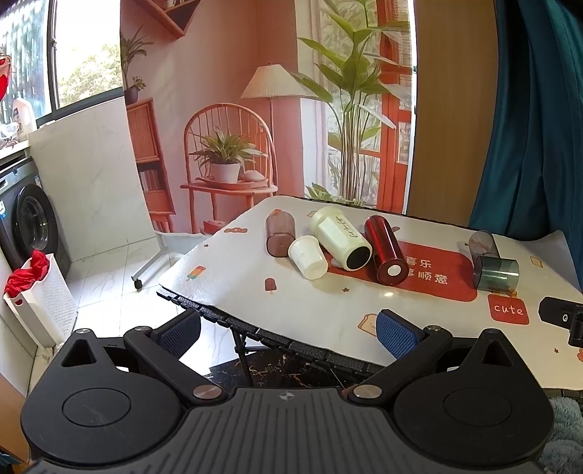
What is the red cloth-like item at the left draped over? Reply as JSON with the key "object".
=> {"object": "white bin or basket"}
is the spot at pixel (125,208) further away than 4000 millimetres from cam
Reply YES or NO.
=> NO
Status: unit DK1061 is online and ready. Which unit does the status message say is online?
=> The unit that is online is DK1061.
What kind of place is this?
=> A room in a home
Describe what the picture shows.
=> A dark two-part gripper reaches toward a pale table with several cylindrical objects lying on it, in a room with pink walls, potted plants, a lamp and a chair.
